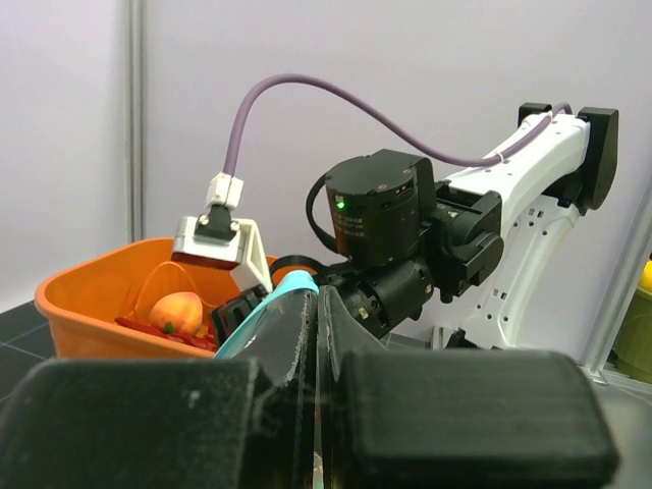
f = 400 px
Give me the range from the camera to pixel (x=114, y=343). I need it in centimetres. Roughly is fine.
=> 39 centimetres
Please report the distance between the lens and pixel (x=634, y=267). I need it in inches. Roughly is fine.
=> 27 inches
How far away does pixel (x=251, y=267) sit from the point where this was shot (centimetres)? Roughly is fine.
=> 24 centimetres
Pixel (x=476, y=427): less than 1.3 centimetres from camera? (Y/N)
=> N
